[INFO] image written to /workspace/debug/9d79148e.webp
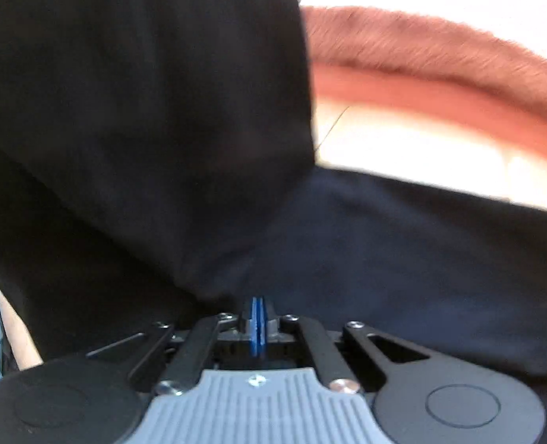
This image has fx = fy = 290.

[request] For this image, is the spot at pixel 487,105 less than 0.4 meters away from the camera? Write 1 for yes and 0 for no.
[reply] 1
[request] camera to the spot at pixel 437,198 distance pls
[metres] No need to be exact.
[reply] 0.18 meters
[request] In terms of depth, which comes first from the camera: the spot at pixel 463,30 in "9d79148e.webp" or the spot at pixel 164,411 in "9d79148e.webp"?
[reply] The spot at pixel 164,411 in "9d79148e.webp"
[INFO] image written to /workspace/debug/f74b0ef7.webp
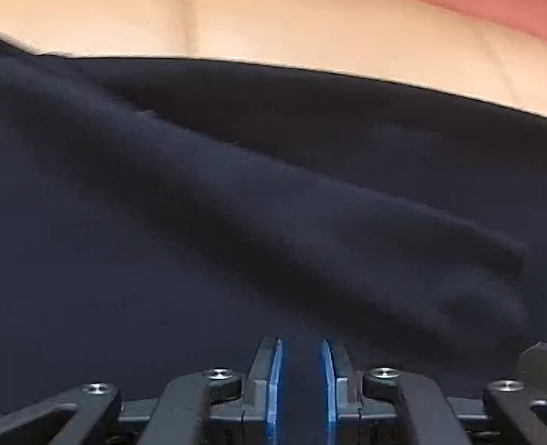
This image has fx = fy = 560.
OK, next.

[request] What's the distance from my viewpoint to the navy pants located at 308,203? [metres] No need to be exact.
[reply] 0.21 meters
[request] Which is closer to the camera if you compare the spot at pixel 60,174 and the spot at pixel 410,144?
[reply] The spot at pixel 60,174
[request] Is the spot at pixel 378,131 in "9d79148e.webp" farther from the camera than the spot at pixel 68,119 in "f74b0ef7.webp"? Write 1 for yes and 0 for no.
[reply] 1
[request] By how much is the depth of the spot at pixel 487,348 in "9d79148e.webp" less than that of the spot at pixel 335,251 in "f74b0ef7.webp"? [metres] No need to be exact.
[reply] 0.09 meters
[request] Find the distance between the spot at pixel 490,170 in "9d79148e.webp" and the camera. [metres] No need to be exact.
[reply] 0.20 meters
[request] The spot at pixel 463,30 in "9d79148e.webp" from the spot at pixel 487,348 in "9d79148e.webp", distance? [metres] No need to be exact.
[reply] 0.34 meters
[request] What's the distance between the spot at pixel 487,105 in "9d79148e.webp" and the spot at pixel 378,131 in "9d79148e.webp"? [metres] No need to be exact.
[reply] 0.16 meters
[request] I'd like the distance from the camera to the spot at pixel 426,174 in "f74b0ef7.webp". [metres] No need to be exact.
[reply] 0.25 meters
